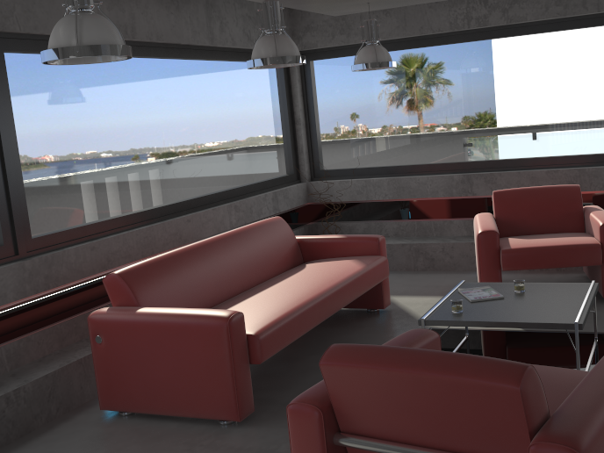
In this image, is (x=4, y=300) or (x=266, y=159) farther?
(x=266, y=159)

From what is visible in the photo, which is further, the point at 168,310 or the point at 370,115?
the point at 370,115

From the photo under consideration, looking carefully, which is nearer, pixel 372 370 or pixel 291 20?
pixel 372 370

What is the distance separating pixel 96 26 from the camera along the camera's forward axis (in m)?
3.41

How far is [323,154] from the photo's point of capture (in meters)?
9.08

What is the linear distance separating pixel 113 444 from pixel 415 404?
238cm

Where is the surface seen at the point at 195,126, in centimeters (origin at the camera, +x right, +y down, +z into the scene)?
(-99, -93, 730)

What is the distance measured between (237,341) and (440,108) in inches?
186

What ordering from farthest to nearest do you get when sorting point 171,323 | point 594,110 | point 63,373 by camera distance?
point 594,110 → point 63,373 → point 171,323

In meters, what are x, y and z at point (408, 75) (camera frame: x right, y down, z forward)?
(1.17, -1.65, 8.46)

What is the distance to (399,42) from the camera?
8.38m

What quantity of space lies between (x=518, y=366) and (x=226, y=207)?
5.18 meters

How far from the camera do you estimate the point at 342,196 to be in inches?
348

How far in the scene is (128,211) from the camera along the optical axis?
253 inches

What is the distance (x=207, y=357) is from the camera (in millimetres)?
4515

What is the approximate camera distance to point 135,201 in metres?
6.50

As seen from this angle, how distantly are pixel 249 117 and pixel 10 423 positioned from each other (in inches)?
171

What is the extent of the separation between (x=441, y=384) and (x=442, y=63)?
6173 millimetres

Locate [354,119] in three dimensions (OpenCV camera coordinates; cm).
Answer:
(60, -121, 883)

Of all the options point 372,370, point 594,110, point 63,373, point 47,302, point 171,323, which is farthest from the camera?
point 594,110

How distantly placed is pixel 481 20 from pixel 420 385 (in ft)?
19.5

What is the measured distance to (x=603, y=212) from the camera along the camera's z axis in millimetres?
6580

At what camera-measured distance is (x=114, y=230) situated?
6.15 m
